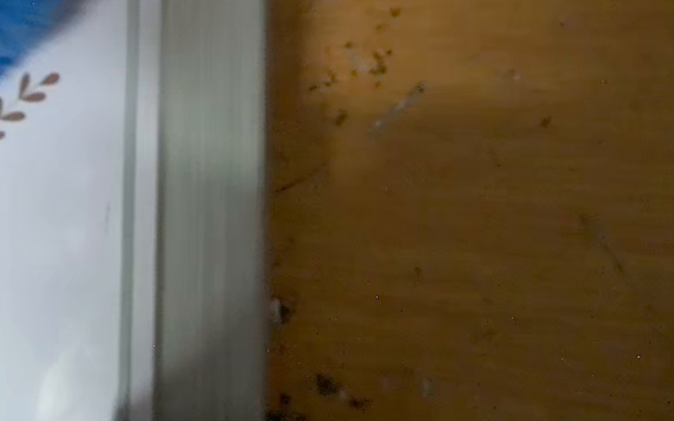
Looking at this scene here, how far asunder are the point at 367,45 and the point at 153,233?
0.049 m

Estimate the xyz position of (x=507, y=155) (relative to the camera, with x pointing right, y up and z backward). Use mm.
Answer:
(26, 9, -105)

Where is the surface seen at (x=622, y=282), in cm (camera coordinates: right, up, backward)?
(4.2, -1.0, -10.7)

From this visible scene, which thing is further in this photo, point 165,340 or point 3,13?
point 165,340

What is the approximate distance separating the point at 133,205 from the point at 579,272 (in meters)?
0.073

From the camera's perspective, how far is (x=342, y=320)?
0.340 ft

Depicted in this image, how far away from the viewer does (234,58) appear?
89 mm

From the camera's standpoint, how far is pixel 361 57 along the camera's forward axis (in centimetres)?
10.3

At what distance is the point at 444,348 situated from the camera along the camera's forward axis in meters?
0.105

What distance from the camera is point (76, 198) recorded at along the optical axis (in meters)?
0.093

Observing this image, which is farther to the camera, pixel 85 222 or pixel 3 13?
pixel 85 222

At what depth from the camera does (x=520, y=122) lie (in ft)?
0.346

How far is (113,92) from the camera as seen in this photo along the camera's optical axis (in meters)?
0.093

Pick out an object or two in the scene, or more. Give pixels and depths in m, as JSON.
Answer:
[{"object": "scuffed wooden counter", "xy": [572, 1], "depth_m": 0.106}]

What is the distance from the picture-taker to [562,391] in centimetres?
10.7

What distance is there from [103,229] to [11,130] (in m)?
0.025
